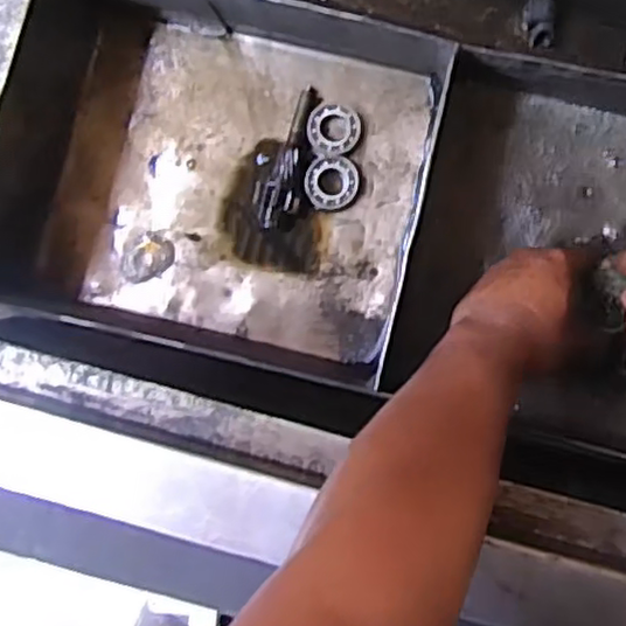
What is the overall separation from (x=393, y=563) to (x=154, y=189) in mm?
438

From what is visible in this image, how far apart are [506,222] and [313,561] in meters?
0.38

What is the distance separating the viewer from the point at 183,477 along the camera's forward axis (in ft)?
3.19

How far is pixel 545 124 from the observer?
0.63m

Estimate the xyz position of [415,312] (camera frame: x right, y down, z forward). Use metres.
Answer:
(0.090, -0.002, 0.656)

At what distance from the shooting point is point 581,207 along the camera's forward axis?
2.060ft

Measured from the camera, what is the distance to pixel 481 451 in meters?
0.43

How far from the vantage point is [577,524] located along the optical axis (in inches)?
18.91

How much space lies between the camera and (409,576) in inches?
13.97

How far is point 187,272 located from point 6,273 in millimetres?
141

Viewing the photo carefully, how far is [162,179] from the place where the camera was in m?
0.69

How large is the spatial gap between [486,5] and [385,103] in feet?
0.44

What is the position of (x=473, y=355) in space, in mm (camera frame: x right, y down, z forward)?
(101, 25, 475)

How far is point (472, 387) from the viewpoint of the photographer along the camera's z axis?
44.8cm

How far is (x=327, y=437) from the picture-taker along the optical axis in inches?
20.33

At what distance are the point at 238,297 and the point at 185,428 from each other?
184mm

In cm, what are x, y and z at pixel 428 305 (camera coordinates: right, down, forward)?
(10.1, -0.8, 65.6)

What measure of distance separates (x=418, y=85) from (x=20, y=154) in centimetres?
32.8
